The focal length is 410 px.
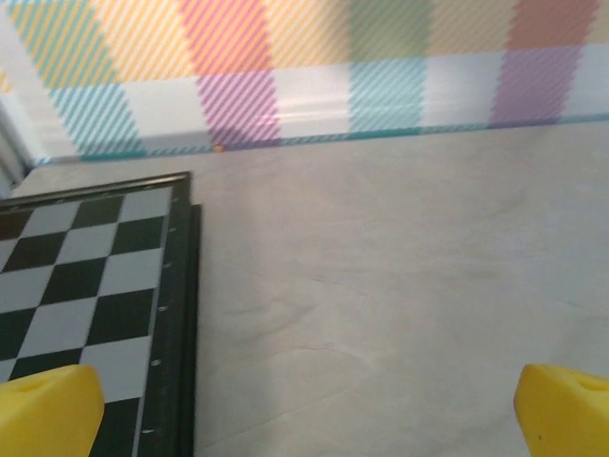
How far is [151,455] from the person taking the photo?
7.87 inches

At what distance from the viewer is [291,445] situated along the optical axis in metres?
0.237

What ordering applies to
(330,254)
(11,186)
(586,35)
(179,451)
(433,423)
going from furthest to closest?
1. (11,186)
2. (586,35)
3. (330,254)
4. (433,423)
5. (179,451)

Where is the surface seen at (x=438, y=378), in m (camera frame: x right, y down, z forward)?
(0.085, 0.096, 0.261)

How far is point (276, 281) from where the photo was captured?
13.12 inches

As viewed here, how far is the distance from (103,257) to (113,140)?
26.7 centimetres

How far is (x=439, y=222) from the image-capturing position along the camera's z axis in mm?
372

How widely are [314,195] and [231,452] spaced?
0.247 m

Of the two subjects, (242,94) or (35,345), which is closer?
(35,345)

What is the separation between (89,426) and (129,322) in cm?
18.7

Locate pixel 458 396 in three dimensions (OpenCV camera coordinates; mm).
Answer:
(95, 104, 251)

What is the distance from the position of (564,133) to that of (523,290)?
0.853 feet

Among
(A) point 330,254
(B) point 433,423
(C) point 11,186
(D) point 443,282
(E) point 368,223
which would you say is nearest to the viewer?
(B) point 433,423

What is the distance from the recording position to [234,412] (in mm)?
254

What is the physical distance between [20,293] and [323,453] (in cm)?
23.2

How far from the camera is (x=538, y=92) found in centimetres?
49.2

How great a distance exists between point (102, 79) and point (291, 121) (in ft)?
0.732

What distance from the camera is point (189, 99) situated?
1.605ft

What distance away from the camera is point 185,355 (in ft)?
0.860

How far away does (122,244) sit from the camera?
0.318m

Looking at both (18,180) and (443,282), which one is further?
(18,180)

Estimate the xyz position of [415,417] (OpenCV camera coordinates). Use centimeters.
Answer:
(6.6, 11.3, 24.4)

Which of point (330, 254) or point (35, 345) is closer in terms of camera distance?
point (35, 345)
